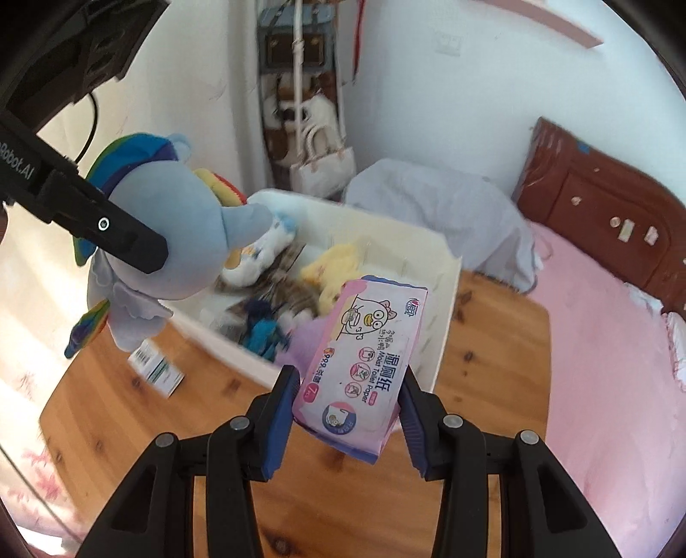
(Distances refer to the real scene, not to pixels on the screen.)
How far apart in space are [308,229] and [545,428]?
16.51 inches

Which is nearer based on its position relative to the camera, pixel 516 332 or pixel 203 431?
pixel 203 431

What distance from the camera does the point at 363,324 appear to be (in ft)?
0.356

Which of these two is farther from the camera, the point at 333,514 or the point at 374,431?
the point at 333,514

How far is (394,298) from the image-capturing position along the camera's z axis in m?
0.113

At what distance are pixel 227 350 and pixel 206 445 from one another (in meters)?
0.170

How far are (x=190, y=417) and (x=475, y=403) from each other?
0.997 feet

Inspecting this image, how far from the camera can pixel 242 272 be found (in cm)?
31.4

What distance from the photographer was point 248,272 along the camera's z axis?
0.317 meters

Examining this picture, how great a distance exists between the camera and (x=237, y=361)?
0.234m

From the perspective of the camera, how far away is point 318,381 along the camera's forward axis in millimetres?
100

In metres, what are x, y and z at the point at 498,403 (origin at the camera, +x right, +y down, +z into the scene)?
(0.174, 0.124, 0.243)

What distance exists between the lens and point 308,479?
19.6 centimetres

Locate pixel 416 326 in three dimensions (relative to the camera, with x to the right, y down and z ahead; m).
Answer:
(0.029, 0.013, 0.105)

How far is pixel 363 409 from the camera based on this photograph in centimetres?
9.2

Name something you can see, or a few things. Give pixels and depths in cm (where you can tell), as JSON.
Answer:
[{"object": "small white-and-green box", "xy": [156, 365], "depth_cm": 21.3}, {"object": "pony", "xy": [180, 240]}]

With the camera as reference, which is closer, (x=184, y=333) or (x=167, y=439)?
(x=167, y=439)

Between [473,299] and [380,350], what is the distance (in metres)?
0.295
